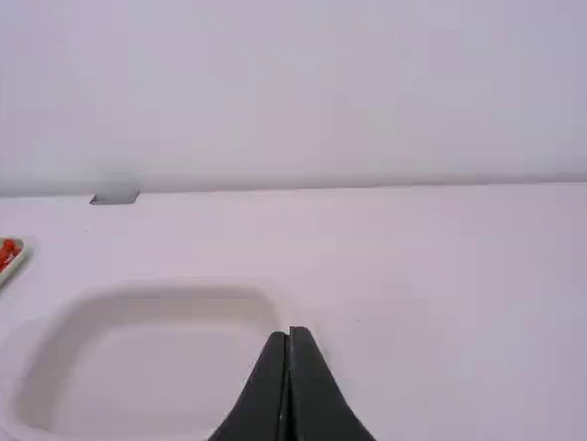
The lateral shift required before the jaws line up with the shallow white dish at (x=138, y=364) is 124 millimeters left.
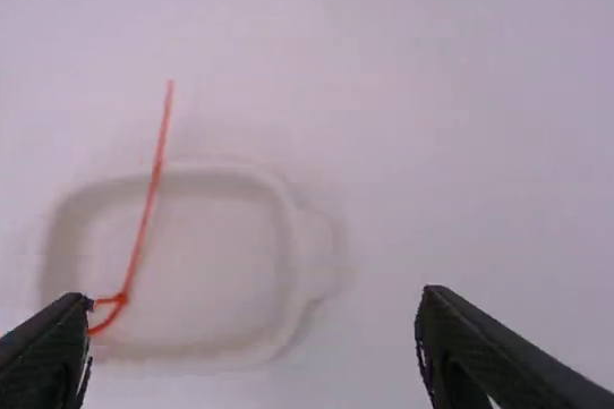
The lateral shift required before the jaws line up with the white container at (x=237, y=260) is 14 millimeters left.
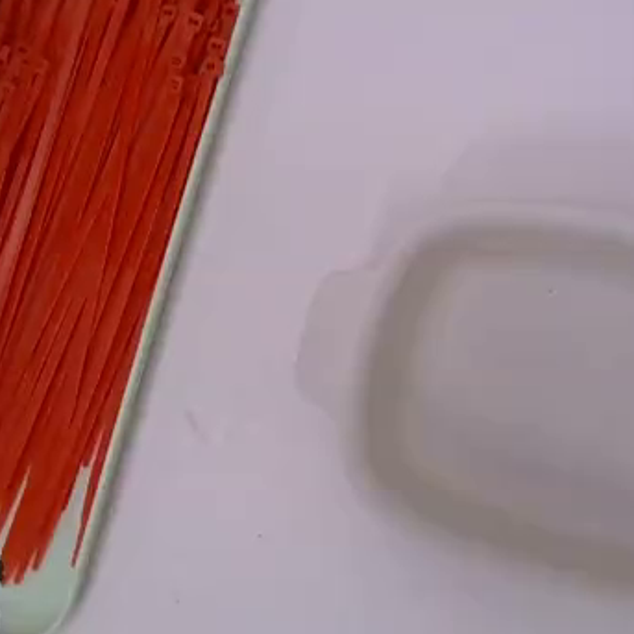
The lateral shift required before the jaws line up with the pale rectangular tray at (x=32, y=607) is 154 millimeters left.
